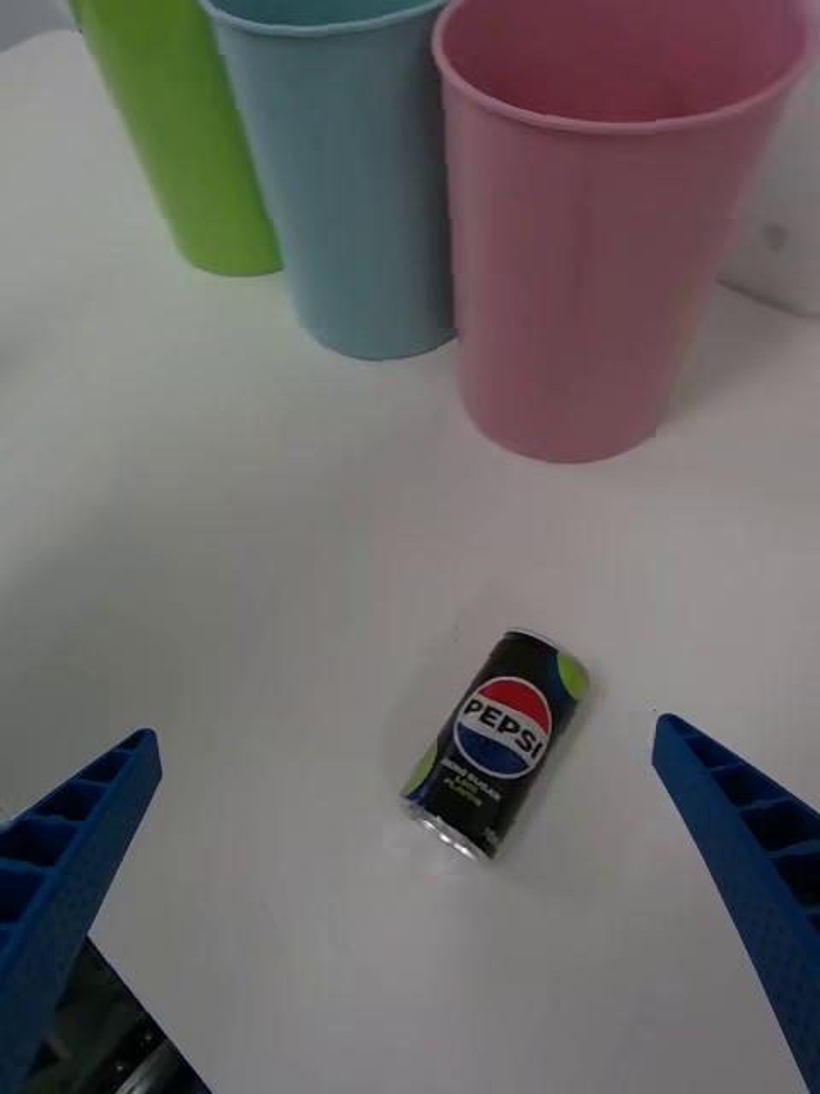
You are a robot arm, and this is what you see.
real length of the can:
10 cm
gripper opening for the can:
5 cm
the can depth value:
31 cm
